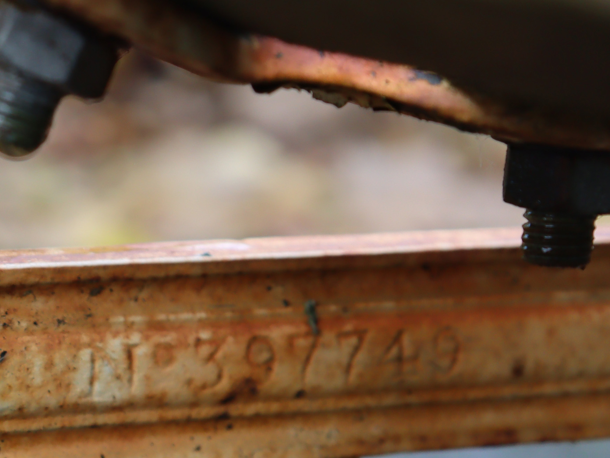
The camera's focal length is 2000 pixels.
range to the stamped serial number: 287mm
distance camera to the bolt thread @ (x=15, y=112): 220mm
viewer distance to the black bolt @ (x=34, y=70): 217mm
